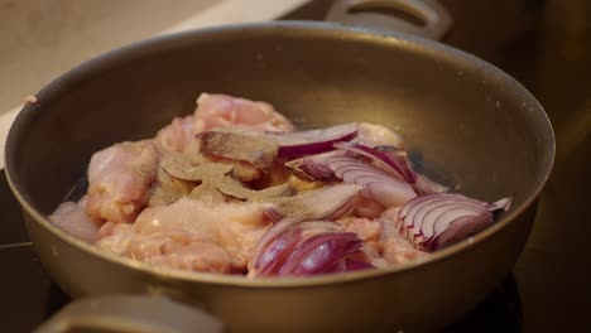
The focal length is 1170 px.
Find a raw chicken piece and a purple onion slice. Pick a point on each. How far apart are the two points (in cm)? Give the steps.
Raw chicken piece: at (190, 231), depth ≈ 52.5 cm
Purple onion slice: at (313, 140), depth ≈ 59.7 cm
Offset across the image ≈ 7.1 cm
Depth offset = 59.7 − 52.5 = 7.2 cm
Straight-line distance = √(offset across the image² + depth offset²) = √(7.1² + 7.2²) = 10.1 cm
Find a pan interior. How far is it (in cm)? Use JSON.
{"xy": [298, 83], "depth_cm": 66.3}
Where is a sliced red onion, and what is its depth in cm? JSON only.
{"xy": [307, 250], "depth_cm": 49.3}
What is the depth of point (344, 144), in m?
0.592
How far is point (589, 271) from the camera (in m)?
0.575
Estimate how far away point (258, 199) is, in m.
0.542
